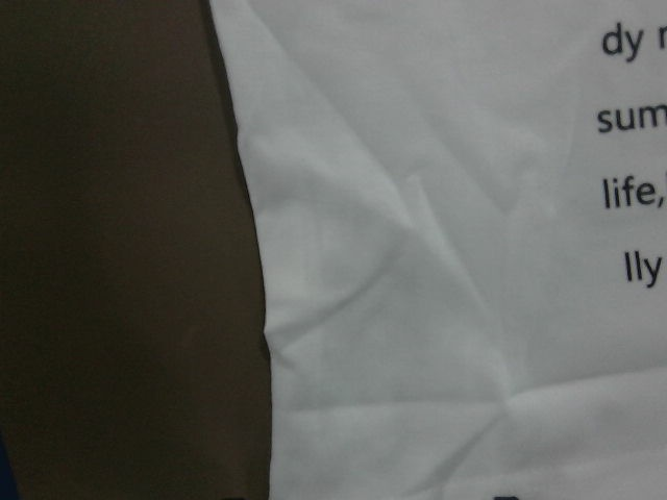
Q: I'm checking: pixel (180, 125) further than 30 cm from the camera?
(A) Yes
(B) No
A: B
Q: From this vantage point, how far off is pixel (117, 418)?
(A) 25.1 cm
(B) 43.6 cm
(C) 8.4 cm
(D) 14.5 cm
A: D
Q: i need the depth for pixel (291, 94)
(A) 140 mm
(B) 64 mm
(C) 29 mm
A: A
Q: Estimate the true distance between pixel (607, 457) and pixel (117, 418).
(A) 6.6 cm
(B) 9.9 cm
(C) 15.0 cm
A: C
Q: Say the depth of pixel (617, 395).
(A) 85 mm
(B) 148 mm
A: B
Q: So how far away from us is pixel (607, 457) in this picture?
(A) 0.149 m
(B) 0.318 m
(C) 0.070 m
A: A
